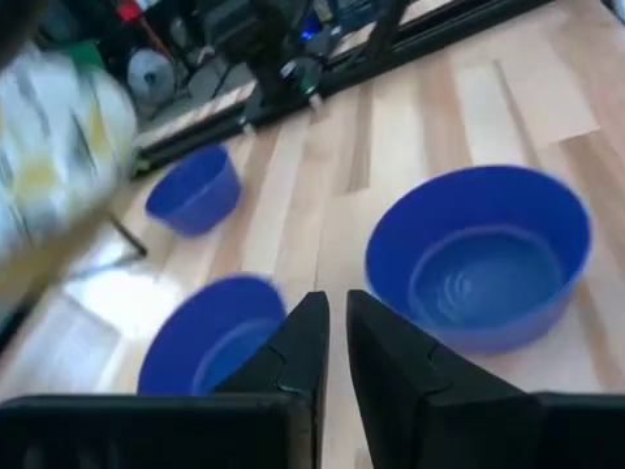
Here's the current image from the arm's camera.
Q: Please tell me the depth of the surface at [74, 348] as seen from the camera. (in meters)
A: Approximately 0.461 m.
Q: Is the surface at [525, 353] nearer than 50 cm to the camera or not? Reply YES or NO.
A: YES.
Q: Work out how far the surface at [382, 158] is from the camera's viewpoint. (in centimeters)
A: I'd say 42.8 cm.
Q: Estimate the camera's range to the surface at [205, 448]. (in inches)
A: About 1.4 in from the camera.
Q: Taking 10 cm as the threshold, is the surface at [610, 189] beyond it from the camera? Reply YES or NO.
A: YES.
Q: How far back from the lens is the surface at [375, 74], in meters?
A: It's roughly 0.556 m from the lens.
